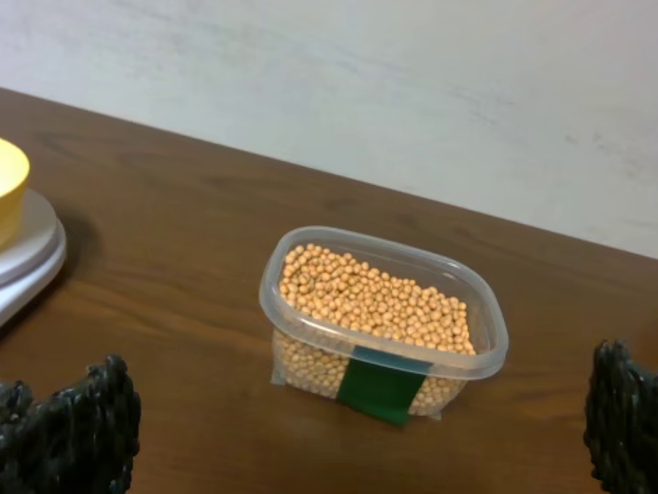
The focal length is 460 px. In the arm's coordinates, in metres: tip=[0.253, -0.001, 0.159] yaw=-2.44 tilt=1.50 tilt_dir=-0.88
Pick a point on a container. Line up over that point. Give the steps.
Container: at (308, 337)
Spot straight below the gripper: below the picture
Offset right in the picture ≈ -0.002 m
Offset up in the picture ≈ 0.129 m
Picture right, in the arm's axes = (cos(yaw), sin(yaw)) = (cos(-2.44), sin(-2.44)) = (-0.764, -0.645)
Picture up, in the arm's axes = (-sin(yaw), cos(yaw)) = (0.645, -0.764)
Move = offset right · picture right + offset up · picture up = -0.002 · (-0.764, -0.645) + 0.129 · (0.645, -0.764) = (0.085, -0.097) m
New position = tip + move = (0.253, -0.001) + (0.085, -0.097) = (0.338, -0.098) m
Length of the move = √(0.085² + (-0.097)²) = 0.129 m
Already lined up (within 0.02 m)? 0.129 ≥ 0.02, so no
